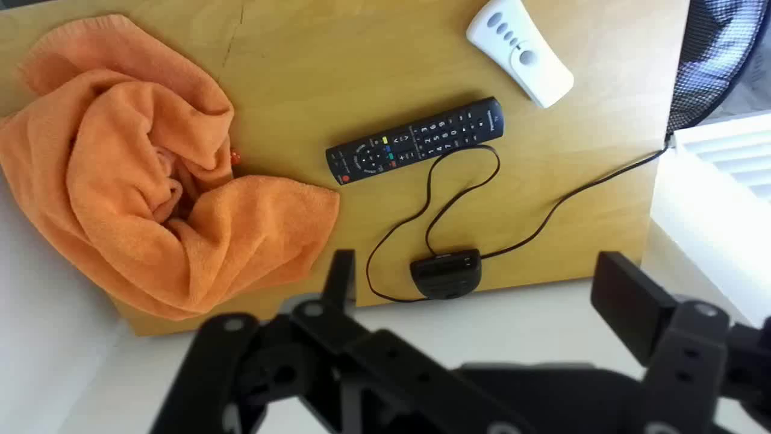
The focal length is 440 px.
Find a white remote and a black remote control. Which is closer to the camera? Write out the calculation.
White remote: pixel (504, 35), depth ≈ 44.9 cm
Black remote control: pixel (470, 124), depth ≈ 51.0 cm
Depths: 44.9 < 51.0
Closer to the camera: white remote
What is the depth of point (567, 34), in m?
0.480
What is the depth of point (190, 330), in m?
0.737
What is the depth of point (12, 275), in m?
0.578
